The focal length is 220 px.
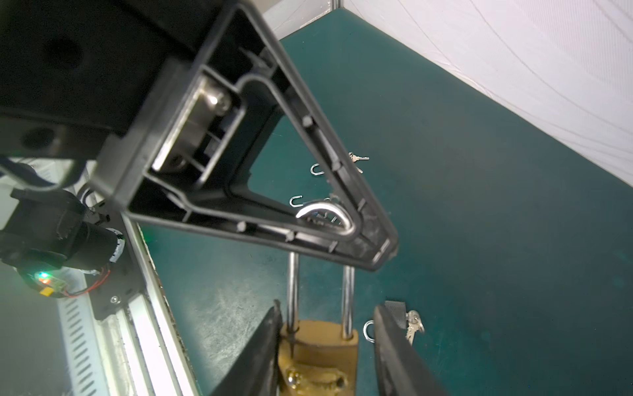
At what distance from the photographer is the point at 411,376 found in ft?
0.21

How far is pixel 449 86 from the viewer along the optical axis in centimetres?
51.9

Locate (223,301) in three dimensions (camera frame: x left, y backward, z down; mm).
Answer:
(160, -338, 157)

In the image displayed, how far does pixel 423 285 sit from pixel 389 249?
0.31m

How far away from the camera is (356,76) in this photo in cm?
54.8

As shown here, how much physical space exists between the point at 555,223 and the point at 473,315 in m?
0.21

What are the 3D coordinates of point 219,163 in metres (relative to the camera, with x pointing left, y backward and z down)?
(0.034, -0.069, -0.008)

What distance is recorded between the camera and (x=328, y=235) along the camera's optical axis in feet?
0.24

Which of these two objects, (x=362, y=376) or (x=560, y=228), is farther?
(x=560, y=228)

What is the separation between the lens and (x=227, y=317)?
32.9 centimetres

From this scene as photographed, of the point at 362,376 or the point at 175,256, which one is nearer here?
the point at 362,376

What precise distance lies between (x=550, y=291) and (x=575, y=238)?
0.10m

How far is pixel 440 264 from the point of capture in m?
0.35

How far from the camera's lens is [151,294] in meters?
0.35

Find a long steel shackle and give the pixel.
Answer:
(337, 211)

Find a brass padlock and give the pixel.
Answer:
[318, 346]

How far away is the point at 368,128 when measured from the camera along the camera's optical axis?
1.554 feet

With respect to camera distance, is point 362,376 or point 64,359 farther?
point 64,359

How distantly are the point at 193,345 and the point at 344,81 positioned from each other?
558 millimetres
